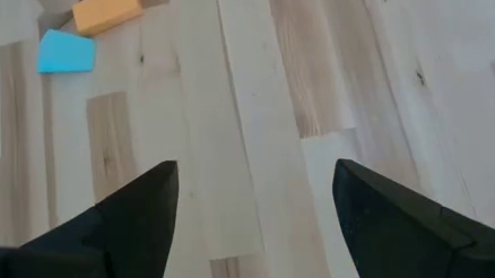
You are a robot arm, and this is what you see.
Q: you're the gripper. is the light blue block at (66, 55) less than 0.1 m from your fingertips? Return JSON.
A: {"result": false}
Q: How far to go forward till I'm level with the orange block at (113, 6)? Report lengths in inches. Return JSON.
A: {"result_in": 9.7}
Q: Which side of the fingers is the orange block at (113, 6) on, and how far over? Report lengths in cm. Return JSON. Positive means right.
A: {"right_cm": -10.9}
